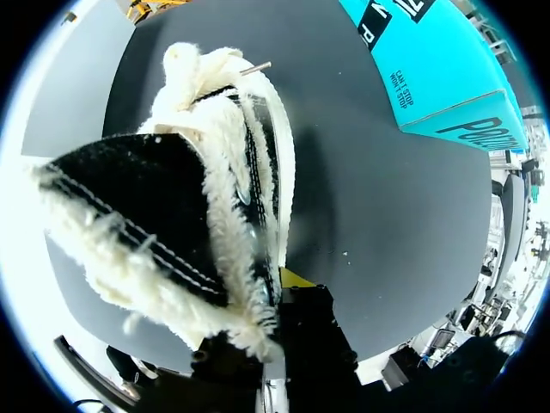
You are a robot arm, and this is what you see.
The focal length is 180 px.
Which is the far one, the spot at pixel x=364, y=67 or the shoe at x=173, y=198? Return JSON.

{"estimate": "spot at pixel x=364, y=67"}

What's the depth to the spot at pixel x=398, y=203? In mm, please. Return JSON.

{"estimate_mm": 178}

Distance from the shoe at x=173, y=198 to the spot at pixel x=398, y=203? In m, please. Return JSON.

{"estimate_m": 0.216}

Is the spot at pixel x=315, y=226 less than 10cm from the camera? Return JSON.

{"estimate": false}

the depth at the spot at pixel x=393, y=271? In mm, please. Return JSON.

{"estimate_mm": 185}

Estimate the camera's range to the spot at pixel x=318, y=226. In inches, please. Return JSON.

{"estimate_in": 6.8}

